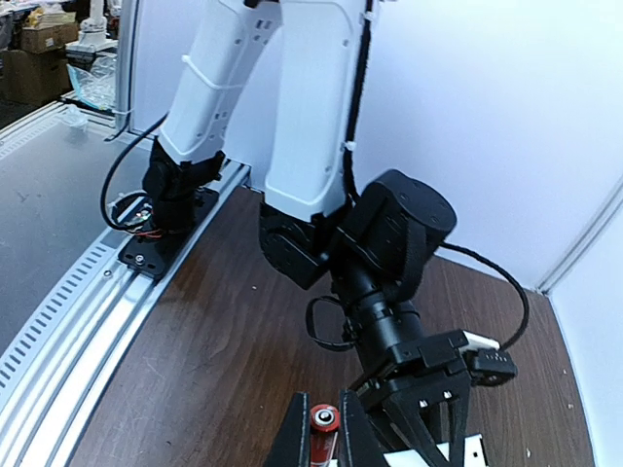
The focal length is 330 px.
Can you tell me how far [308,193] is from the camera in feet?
0.806

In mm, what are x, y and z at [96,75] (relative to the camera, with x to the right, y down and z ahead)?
(-595, -423, 688)

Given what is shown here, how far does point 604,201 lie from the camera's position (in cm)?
51.6

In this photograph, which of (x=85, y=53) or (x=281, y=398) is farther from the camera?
(x=85, y=53)

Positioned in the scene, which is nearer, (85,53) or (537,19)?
(537,19)

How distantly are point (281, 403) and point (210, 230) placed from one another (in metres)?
0.271

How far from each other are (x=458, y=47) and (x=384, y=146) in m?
0.213

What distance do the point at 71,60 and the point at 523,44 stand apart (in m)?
1.330

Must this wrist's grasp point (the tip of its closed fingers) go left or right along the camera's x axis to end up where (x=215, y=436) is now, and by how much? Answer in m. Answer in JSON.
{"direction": "left", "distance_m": 0.099}

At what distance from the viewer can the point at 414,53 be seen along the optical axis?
0.447 m

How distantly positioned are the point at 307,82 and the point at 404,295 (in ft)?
0.545

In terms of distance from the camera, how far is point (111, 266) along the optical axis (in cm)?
36.6

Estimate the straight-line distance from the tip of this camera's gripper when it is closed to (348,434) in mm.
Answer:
26

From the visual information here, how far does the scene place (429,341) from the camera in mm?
202

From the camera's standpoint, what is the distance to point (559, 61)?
0.392 meters

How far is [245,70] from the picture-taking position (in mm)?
274

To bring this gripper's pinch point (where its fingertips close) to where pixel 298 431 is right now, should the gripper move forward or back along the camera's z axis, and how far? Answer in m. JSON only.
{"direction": "back", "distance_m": 0.023}

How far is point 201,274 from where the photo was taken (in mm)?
410

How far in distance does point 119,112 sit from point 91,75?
0.296m

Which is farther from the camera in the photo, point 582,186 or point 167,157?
point 582,186

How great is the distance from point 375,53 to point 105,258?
491 millimetres

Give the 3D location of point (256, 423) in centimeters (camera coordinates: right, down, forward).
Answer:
(-6.0, 19.3, 29.0)

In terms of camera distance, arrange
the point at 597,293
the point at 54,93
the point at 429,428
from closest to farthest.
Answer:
the point at 429,428, the point at 597,293, the point at 54,93

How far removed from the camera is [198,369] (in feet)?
1.032

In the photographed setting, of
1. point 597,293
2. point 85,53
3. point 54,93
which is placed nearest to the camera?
point 597,293

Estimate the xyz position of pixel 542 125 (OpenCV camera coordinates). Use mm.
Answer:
(397, -187, 465)

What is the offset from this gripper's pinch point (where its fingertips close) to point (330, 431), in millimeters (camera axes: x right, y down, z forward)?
(2, 2, -10)
